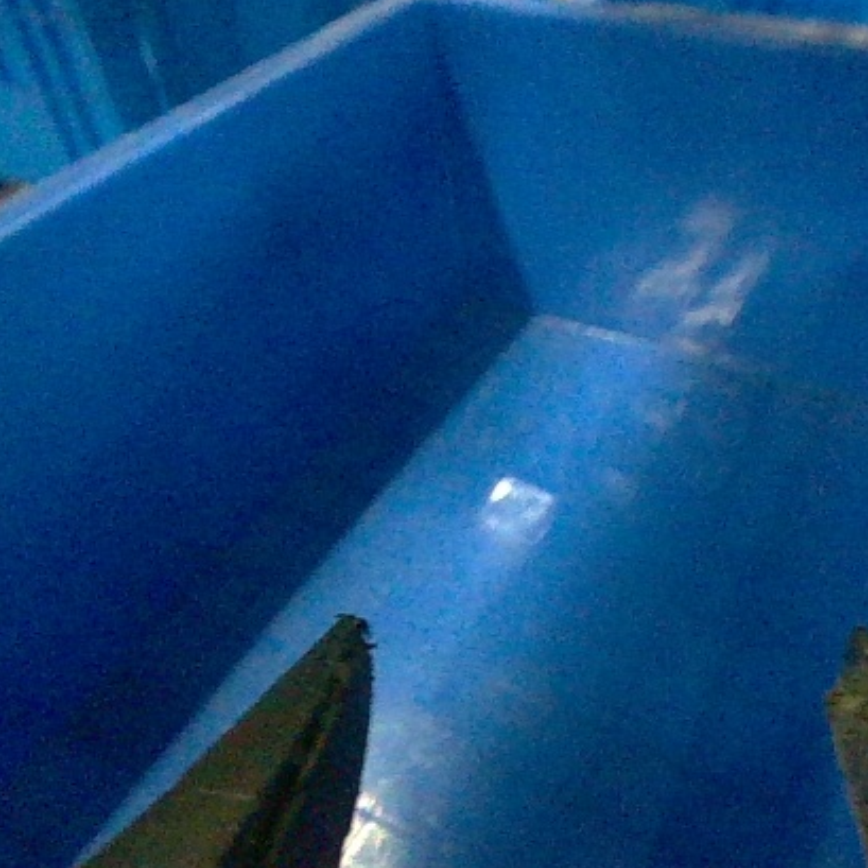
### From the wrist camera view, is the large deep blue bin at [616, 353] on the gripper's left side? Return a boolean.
false

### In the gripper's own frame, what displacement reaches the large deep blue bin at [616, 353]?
0.036 meters to the right, 0.113 meters down, 0.355 meters forward

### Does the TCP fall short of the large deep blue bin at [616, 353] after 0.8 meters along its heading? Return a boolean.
false

